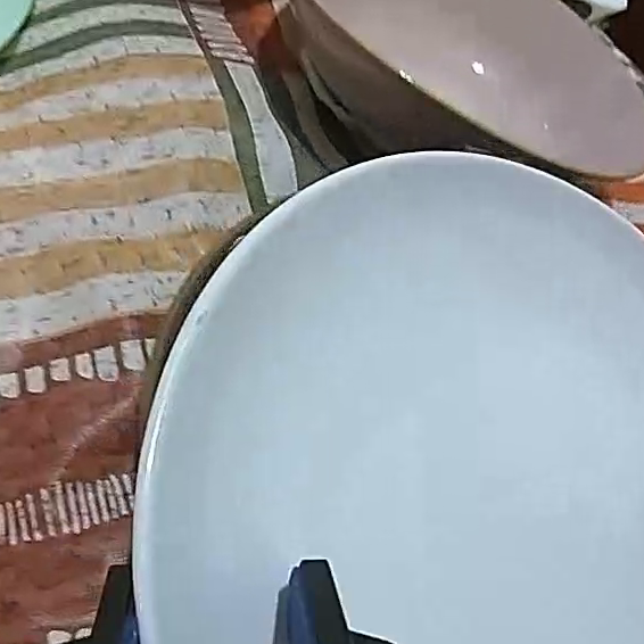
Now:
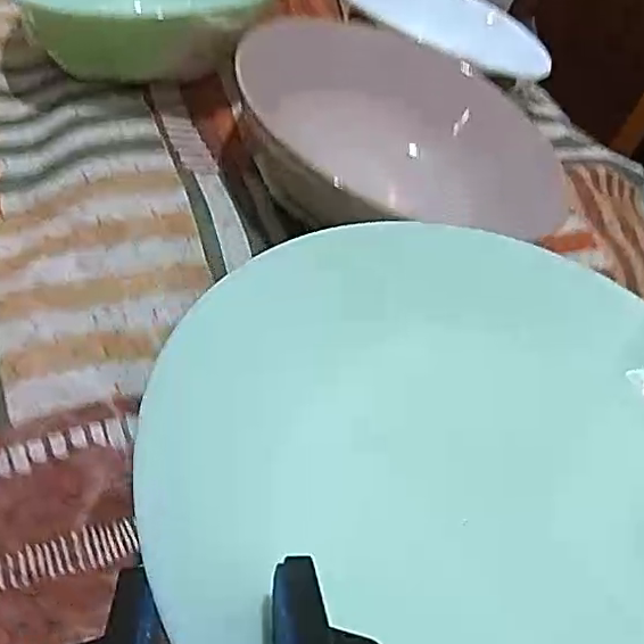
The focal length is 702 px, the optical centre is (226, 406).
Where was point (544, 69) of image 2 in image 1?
[620, 4]
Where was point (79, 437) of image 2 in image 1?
[61, 369]
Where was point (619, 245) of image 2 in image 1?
out of view
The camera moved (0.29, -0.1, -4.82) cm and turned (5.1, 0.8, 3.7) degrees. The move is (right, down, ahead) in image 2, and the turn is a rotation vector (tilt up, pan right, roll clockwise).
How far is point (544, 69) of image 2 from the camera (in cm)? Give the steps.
In image 1: (620, 4)
Lens distortion: too large to triangulate
Estimated depth ≈ 35.5 cm
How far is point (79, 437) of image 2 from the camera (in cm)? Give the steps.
In image 1: (61, 369)
Lens distortion: small
Without the rotation = (61, 369) rotated by (-5.1, -0.8, -3.7) degrees = (51, 443)
Parallax in x = 51 - 79 = -28 px
Pixels from centre = 51 - 226 = -175 px
Depth = (focal length * move right - pixels from centre * move ahead) / parallax = (702 * 0.29 - (-175) * (-4.82)) / (-28) = (203.58 - 843.5) / (-28) = -639.92 / (-28) = 22.9 cm
